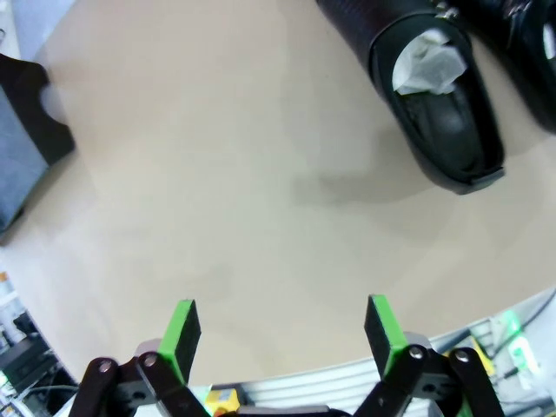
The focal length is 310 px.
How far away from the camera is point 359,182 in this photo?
0.285m

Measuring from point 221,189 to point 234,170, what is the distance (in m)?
0.025

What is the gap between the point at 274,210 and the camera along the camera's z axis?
31.6 cm

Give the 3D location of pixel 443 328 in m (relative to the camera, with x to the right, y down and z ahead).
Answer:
(0.186, 0.128, 0.305)

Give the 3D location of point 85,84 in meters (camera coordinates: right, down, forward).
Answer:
(-0.250, -0.170, 0.331)

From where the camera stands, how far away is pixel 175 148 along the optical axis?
12.77 inches

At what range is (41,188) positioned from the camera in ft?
1.356

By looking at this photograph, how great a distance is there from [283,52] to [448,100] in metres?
0.152

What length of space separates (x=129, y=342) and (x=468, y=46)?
582 mm

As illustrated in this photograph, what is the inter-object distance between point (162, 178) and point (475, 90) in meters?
0.316

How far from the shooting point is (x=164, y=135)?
0.323 metres

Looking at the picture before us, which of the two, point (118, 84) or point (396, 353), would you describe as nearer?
point (396, 353)

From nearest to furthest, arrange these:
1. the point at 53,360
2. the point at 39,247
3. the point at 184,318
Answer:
the point at 184,318, the point at 39,247, the point at 53,360

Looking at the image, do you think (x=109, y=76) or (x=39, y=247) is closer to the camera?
(x=109, y=76)

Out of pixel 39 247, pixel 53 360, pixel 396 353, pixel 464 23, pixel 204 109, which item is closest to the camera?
pixel 396 353

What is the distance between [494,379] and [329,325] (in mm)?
374

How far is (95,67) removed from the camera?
31.9cm

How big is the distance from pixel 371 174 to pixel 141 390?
0.252 metres

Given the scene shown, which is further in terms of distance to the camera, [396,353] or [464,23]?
[464,23]

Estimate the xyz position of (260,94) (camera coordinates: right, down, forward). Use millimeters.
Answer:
(-17, -114, 283)

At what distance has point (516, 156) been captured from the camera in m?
0.233

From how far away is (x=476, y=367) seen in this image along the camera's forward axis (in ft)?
0.251

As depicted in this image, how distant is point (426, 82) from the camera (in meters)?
0.204
